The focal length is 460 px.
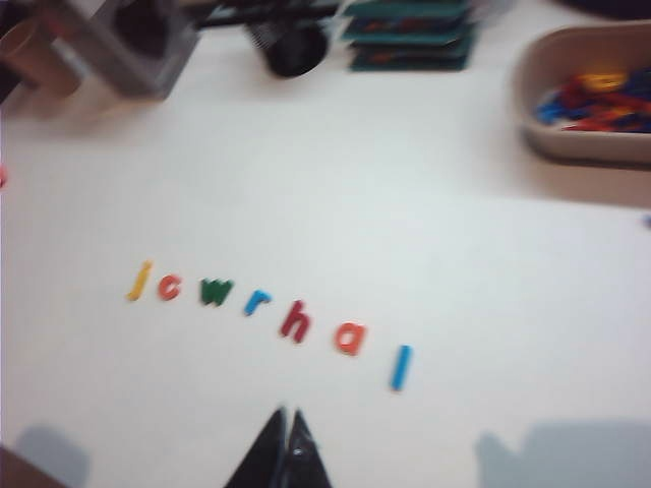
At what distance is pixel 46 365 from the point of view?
17.84 inches

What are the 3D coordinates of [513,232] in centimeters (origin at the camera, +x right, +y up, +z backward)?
(13.7, 0.8, -35.1)

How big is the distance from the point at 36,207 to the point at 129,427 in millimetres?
355

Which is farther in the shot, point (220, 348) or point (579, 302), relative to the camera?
point (220, 348)

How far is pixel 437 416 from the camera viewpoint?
0.31 meters

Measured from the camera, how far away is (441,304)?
1.124ft

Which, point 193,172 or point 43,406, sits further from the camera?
point 193,172

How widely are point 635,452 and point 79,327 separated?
0.47 meters

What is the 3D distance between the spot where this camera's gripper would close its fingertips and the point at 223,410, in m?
0.29

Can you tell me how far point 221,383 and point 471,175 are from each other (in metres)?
0.27

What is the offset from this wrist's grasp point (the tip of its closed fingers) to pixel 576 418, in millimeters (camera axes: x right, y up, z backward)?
(156, -68, -183)

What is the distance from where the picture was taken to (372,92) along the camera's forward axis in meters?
0.48

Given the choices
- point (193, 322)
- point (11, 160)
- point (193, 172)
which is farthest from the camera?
point (11, 160)

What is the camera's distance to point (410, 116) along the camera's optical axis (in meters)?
0.44

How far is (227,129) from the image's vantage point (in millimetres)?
535

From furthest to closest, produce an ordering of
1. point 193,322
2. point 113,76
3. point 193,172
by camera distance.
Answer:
point 113,76 > point 193,172 > point 193,322

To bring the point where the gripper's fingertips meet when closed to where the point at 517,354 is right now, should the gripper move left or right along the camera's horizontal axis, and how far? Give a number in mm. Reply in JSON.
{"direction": "right", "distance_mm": 132}

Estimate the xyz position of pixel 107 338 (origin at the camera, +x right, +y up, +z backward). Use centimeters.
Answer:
(-21.3, -9.1, -44.3)

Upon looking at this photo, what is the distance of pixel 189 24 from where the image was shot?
2.084 ft

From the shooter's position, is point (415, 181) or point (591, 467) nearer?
point (591, 467)

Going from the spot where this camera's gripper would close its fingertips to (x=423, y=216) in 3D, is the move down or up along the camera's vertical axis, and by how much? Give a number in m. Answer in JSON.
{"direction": "up", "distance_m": 0.059}

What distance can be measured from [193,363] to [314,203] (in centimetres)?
17.7

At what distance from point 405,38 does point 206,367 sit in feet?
1.19

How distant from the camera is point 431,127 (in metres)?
0.43

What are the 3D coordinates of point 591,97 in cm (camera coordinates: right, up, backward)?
(20.6, 11.5, -36.8)

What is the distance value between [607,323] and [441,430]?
12.6cm

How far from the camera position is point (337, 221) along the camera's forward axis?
0.41 m
